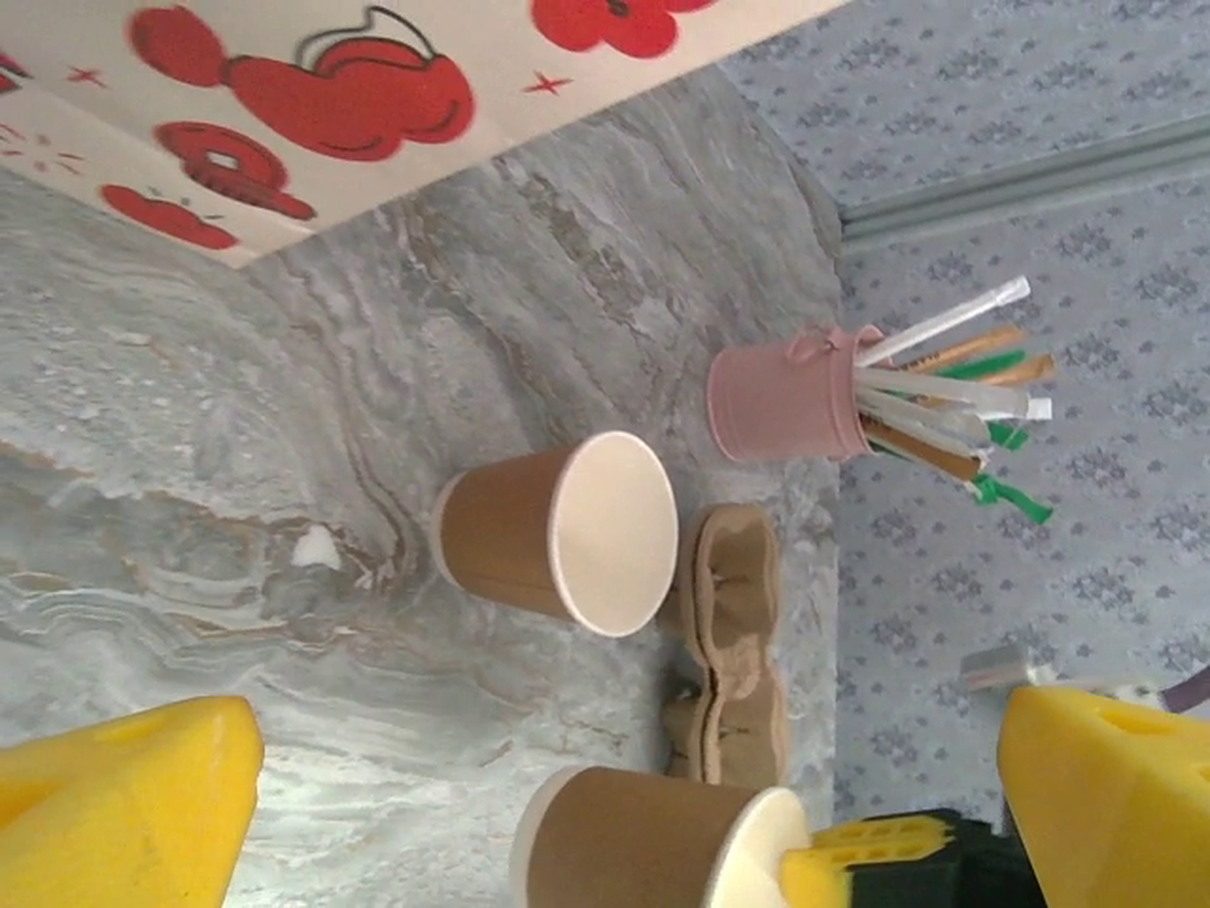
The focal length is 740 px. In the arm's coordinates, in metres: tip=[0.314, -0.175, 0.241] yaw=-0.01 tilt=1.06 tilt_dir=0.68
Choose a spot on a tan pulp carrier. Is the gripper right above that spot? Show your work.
Tan pulp carrier: at (728, 634)
Going straight down, the gripper lands at: (34, 630)
Offset right in the image ≈ 0.376 m
Offset up in the image ≈ -0.027 m
Image right, in the arm's axes = (cos(yaw), sin(yaw)) = (cos(-0.01), sin(-0.01)) = (1.000, -0.010)
Image up, in the arm's axes = (-sin(yaw), cos(yaw)) = (0.010, 1.000)
Move = offset right * image right + offset up * image up = 0.376 * (1.000, -0.010) + (-0.027) * (0.010, 1.000) = (0.376, -0.031) m
New position = tip + move = (0.314, -0.175) + (0.376, -0.031) = (0.690, -0.206) m
Distance to move = sqrt(0.376^2 + (-0.031)^2) = 0.377 m
Lined up (within 0.02 m)? 0.377 >= 0.02, so no
